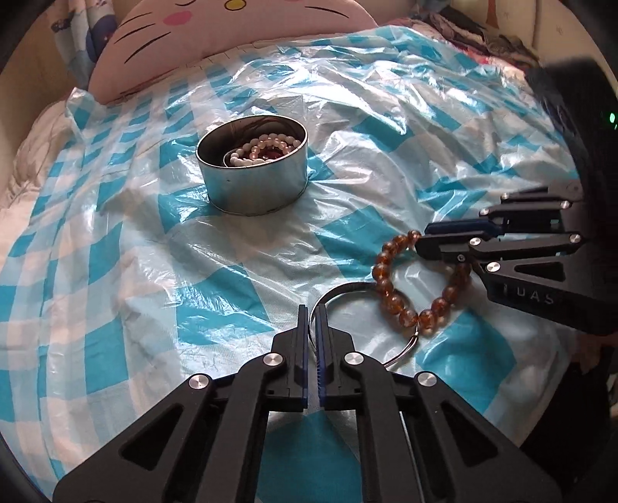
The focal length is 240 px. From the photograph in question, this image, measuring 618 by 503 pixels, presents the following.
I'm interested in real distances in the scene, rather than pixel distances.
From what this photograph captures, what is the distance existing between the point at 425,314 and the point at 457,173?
0.559ft

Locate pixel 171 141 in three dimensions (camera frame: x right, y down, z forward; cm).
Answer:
(-17.9, -14.5, 25.3)

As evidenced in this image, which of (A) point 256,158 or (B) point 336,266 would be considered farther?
(A) point 256,158

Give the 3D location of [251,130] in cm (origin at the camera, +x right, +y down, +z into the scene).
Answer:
(-5.7, -12.3, 21.5)

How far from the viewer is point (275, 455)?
75mm

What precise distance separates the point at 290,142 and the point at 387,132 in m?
0.110

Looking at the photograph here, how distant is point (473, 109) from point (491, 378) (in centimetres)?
36.0

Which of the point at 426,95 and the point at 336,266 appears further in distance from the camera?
the point at 426,95

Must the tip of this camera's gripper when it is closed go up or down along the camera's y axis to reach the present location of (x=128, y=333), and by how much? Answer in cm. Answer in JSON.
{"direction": "down", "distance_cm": 2.2}

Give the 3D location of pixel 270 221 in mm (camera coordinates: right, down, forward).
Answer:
(-29, -24, 185)

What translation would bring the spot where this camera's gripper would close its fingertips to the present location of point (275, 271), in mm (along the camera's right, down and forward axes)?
(-21, -22, 27)

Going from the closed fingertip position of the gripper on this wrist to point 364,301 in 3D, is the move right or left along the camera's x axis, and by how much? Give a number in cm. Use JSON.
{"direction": "right", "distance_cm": 3.5}

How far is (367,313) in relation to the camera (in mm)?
132

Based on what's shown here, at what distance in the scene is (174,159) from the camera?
0.763 feet

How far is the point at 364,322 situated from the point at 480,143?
281mm

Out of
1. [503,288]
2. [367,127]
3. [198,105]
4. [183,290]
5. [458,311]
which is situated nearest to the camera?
[503,288]

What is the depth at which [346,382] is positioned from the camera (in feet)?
0.221

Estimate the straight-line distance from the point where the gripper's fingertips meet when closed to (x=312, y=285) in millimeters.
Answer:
22

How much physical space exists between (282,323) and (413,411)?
0.300ft

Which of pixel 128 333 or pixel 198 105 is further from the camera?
pixel 198 105

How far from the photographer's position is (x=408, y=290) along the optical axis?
0.136 metres

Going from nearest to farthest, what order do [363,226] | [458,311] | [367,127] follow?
1. [458,311]
2. [363,226]
3. [367,127]

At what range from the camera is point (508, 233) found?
0.115 metres

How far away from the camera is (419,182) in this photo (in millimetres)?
206

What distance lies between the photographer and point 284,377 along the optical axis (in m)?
0.070

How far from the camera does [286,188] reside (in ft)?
0.616

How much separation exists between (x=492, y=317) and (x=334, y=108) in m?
0.273
